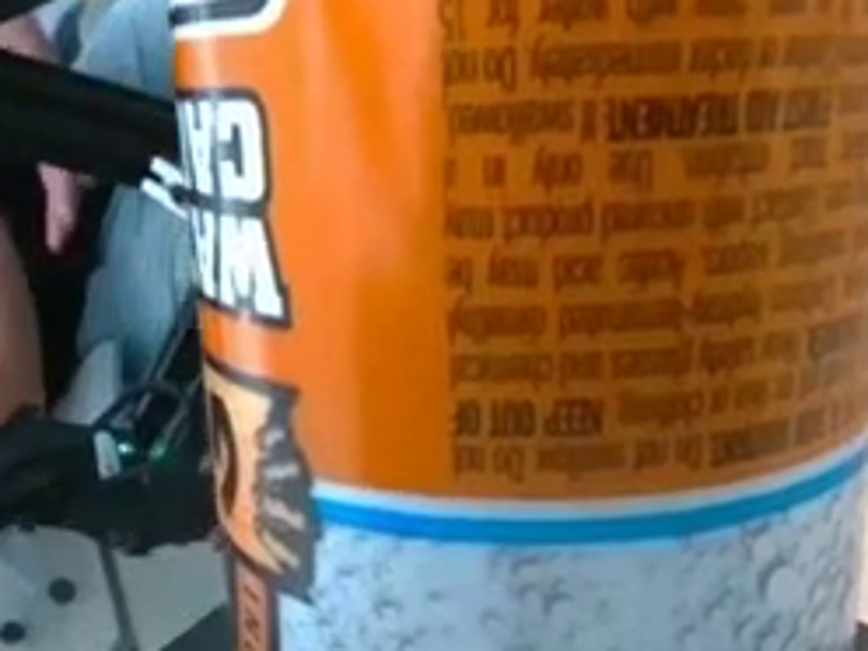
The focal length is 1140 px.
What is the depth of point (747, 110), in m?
0.06
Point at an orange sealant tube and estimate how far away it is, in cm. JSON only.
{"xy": [544, 33], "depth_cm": 5.9}
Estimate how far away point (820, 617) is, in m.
0.07
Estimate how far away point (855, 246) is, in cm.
6.8
